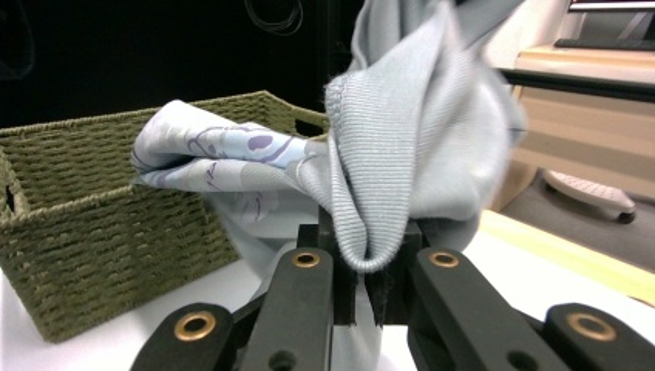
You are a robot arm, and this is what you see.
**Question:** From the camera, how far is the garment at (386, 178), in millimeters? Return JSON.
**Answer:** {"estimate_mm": 81}

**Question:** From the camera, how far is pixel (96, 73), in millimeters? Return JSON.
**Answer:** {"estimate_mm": 963}

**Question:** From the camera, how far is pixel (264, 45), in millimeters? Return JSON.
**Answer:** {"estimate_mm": 1371}

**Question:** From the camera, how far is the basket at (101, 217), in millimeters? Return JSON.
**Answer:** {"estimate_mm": 268}

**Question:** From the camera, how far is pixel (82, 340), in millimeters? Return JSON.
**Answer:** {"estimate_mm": 285}

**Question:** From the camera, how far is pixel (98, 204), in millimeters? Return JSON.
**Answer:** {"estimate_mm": 262}

